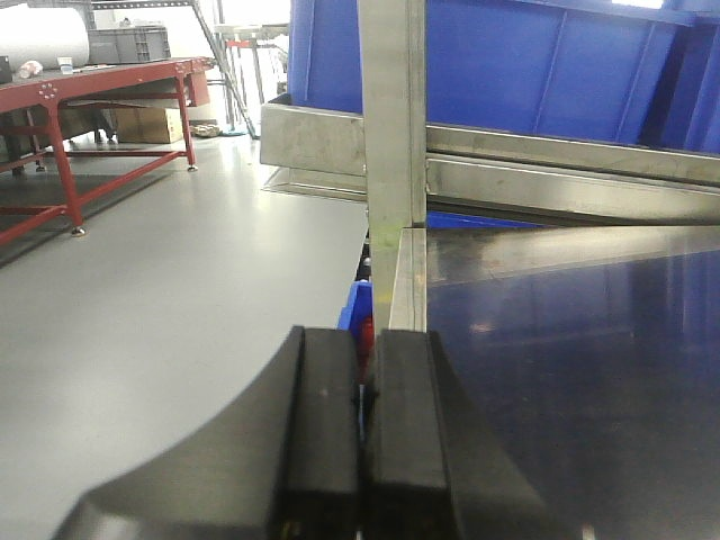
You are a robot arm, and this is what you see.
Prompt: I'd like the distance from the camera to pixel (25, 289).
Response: Roughly 2.02 meters from the viewpoint.

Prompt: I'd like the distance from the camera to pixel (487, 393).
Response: Roughly 0.31 meters from the viewpoint.

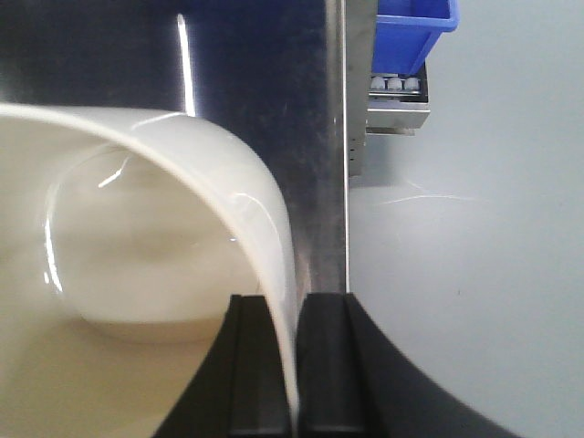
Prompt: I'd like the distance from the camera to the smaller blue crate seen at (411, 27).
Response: Roughly 0.86 meters from the viewpoint.

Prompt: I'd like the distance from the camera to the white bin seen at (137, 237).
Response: Roughly 0.18 meters from the viewpoint.

